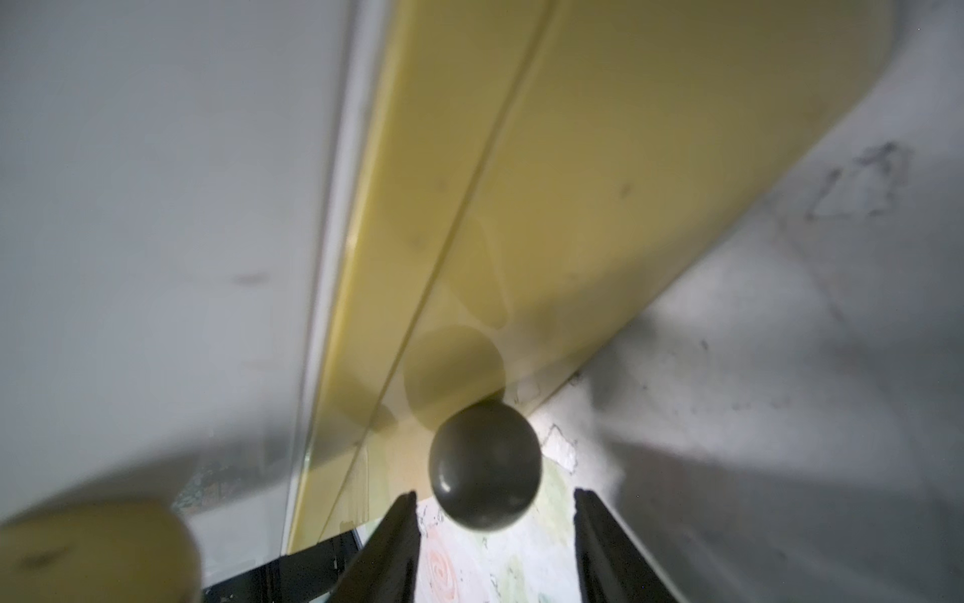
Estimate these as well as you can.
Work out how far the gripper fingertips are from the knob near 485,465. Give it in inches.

1.0

